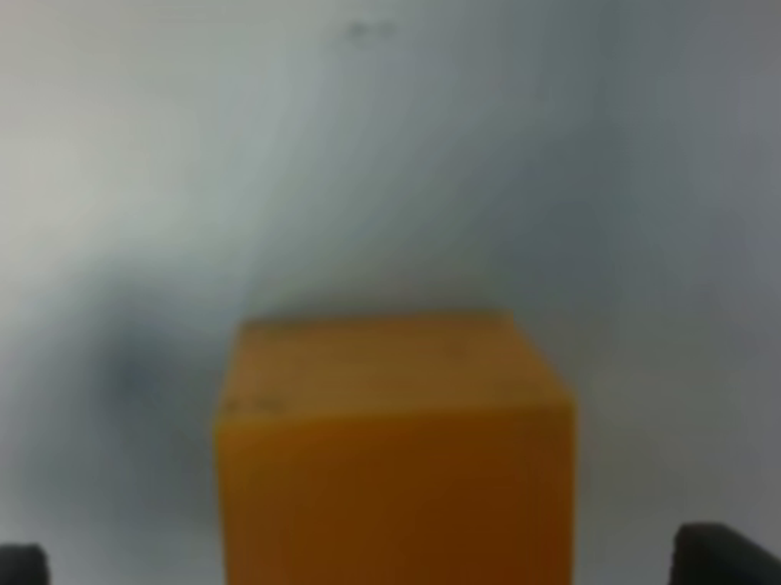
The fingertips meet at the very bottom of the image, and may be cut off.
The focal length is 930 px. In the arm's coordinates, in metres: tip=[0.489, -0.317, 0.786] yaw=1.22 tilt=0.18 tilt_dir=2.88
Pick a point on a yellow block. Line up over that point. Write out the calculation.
Yellow block: at (397, 452)
Going straight down, the gripper lands at: (339, 579)
Error right in the picture ≈ 0.006 m
Error up in the picture ≈ 0.022 m
Picture right, in the arm's axes = (cos(yaw), sin(yaw)) = (cos(1.22), sin(1.22)) = (0.344, 0.939)
Picture up, in the arm's axes = (-sin(yaw), cos(yaw)) = (-0.939, 0.344)
Move = error right × picture right + error up × picture up = 0.006 × (0.344, 0.939) + 0.022 × (-0.939, 0.344) = (-0.019, 0.013) m
Target = tip + move = (0.489, -0.317) + (-0.019, 0.013) = (0.470, -0.304) m
Distance to move = √((-0.019)² + 0.013²) = 0.023 m
Lined up to begin with (within 0.02 m)? 0.023 ≥ 0.02, so no
